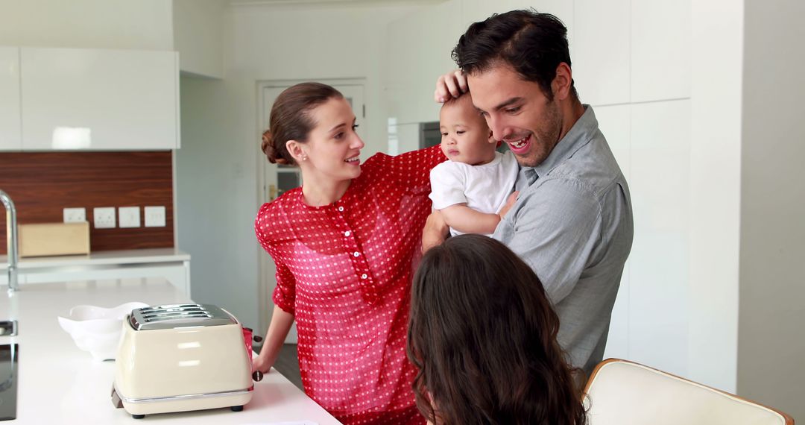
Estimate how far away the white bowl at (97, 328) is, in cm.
212.3
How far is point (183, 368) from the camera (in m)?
1.66
